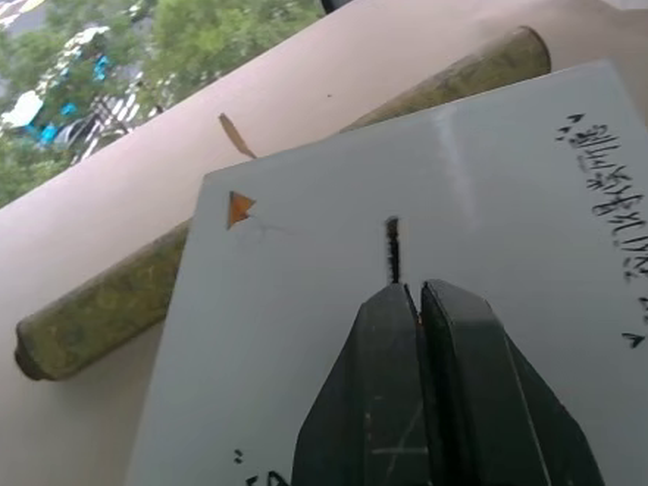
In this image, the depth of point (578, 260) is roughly 112 mm.
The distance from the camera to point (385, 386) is 68 mm.
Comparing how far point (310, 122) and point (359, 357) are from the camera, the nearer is point (359, 357).
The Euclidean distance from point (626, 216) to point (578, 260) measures 15 mm.
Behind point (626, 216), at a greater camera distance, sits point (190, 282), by 28 mm.
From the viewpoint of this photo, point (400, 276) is 123 mm away.
